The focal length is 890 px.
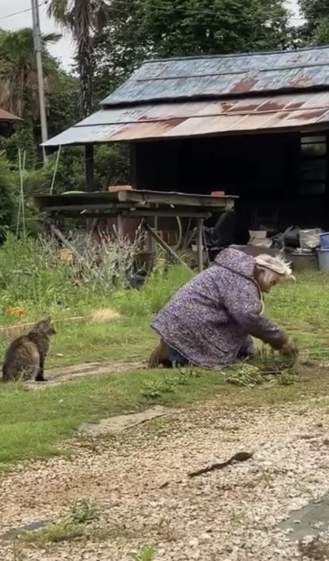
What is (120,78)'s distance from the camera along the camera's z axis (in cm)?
3033

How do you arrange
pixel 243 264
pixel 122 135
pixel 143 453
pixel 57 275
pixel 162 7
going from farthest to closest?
pixel 162 7 > pixel 122 135 > pixel 57 275 > pixel 243 264 > pixel 143 453

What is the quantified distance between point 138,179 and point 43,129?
5.00 meters

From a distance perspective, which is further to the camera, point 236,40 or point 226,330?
point 236,40

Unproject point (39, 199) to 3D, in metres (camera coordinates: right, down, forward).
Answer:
(-1.76, -1.13, 12.54)

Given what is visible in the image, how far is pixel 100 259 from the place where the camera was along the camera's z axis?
11.7 m

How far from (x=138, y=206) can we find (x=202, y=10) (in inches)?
679

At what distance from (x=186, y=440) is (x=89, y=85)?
22.1m

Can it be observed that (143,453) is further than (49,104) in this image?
No

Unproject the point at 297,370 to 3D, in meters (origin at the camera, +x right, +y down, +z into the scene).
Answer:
(1.12, 0.75, 7.52)

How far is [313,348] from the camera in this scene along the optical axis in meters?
8.55

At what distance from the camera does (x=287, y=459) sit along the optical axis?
4.90 metres

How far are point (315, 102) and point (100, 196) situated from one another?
714 cm

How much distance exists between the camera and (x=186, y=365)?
750 cm

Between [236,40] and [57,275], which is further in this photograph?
[236,40]

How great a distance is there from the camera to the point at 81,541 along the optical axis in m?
3.86

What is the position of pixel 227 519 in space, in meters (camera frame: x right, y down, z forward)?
(0.29, 1.07, 4.07)

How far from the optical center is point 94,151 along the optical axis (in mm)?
28536

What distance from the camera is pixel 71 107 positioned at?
1224 inches

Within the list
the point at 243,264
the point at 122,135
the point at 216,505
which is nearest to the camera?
the point at 216,505

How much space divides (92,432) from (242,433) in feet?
3.16

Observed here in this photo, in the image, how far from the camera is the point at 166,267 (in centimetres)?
1264

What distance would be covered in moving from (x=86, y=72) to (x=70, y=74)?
6295mm
